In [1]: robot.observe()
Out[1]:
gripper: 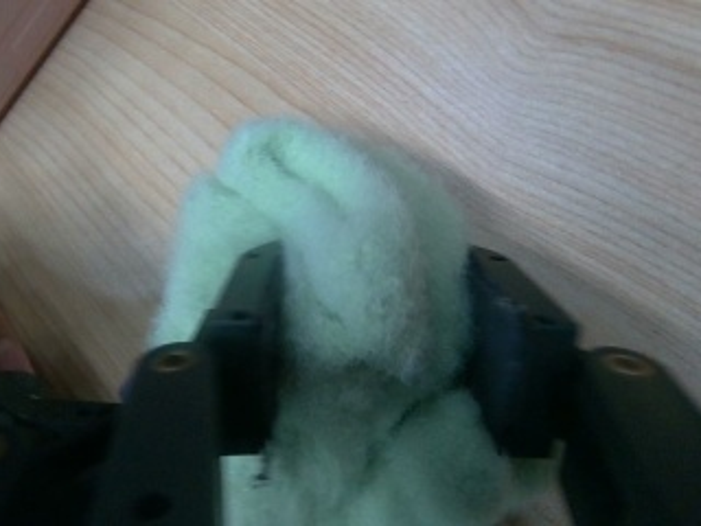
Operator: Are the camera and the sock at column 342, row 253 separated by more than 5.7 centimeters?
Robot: yes
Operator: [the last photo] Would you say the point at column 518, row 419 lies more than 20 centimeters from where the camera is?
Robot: no
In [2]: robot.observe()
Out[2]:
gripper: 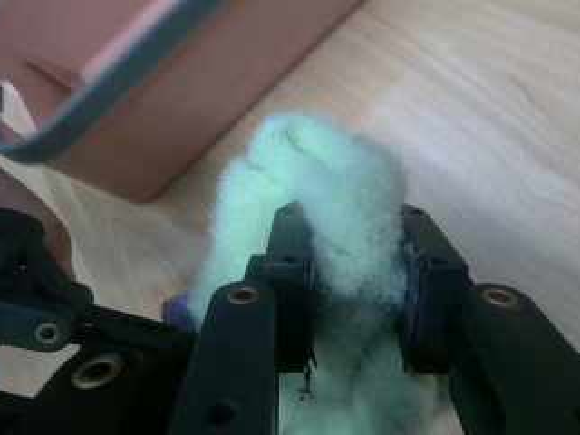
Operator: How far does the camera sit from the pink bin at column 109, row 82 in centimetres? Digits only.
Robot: 18.9
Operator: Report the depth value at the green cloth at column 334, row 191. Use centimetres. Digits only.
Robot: 9.0
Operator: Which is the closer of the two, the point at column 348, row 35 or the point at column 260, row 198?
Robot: point at column 260, row 198
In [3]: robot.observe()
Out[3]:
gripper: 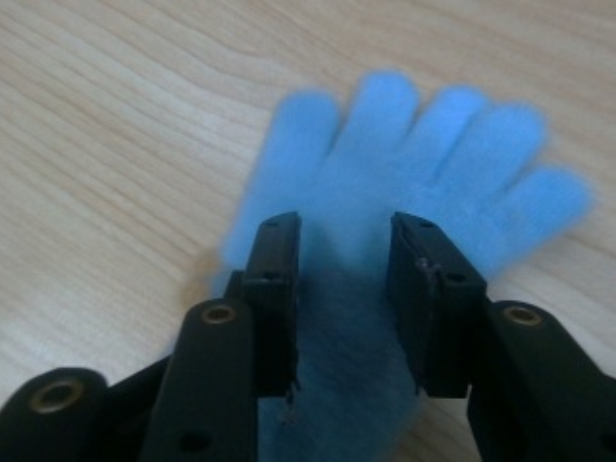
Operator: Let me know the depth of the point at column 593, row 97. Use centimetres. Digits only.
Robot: 13.8
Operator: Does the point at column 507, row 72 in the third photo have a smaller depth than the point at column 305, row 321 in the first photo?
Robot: no
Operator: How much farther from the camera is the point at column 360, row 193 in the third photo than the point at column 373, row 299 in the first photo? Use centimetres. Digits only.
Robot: 2.4
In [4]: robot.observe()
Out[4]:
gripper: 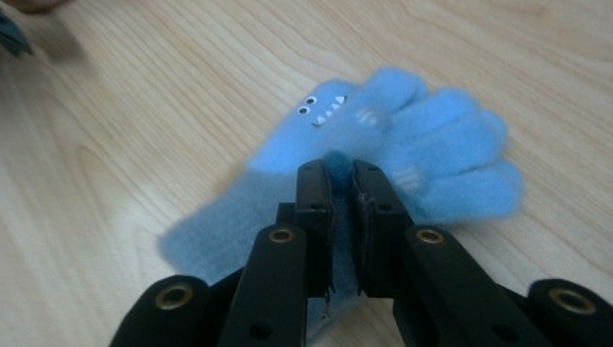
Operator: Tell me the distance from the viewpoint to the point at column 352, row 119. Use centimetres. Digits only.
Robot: 11.8
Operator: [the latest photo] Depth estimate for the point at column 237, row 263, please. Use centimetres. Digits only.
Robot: 9.7
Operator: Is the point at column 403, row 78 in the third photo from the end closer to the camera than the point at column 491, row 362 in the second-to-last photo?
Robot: no
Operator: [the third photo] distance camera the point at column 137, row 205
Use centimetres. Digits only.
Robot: 12.7
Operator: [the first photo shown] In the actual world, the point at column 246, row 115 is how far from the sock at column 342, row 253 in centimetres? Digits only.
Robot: 7.9
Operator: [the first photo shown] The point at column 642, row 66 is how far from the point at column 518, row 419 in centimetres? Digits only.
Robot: 8.7
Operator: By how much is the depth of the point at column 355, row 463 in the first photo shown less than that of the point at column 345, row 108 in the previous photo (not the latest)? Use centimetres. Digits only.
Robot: 4.9
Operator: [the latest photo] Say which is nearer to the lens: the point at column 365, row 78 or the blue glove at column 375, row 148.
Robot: blue glove at column 375, row 148
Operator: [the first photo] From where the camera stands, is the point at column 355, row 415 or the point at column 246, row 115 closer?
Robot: point at column 355, row 415
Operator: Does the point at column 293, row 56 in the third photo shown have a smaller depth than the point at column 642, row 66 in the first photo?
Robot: no
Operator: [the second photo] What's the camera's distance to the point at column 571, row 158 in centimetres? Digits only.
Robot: 17.4
